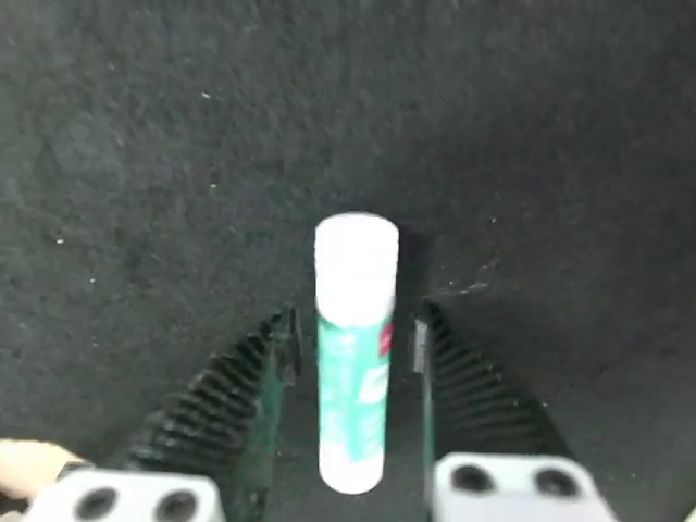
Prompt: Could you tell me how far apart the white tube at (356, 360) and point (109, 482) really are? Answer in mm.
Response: 63 millimetres

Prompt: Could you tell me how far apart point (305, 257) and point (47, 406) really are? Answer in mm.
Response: 112 millimetres

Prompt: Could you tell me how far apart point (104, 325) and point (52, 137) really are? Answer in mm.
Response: 59 millimetres

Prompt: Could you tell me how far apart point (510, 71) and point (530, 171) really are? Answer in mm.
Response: 25 millimetres

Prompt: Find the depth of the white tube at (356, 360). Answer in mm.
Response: 122 millimetres

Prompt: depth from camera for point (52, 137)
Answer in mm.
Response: 124 millimetres

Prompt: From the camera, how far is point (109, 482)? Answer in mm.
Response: 73 millimetres

